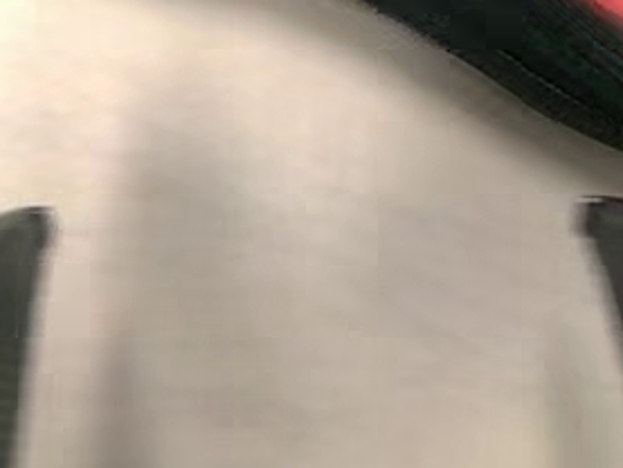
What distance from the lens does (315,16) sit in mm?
138

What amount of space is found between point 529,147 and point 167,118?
0.188 feet

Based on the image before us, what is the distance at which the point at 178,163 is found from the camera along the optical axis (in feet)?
0.450

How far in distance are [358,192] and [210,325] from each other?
3.1 centimetres

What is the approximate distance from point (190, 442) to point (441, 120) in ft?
0.208

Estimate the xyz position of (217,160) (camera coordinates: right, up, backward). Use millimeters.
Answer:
(-15, 11, -138)

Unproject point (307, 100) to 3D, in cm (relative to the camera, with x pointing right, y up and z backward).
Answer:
(-0.1, 2.1, -13.9)

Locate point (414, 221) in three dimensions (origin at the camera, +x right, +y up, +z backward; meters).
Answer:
(0.016, 0.002, -0.142)

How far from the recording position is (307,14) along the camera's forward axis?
0.138 m

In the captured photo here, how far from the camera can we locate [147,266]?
13.6 cm

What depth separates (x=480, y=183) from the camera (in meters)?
0.143

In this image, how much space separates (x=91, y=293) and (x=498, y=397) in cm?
6.5

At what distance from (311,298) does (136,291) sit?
2.7 cm

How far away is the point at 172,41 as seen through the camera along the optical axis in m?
0.136

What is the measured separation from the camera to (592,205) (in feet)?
0.364

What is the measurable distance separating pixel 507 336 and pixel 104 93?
0.074 metres

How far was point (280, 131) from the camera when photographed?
0.139m

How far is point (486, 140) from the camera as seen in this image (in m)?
0.142
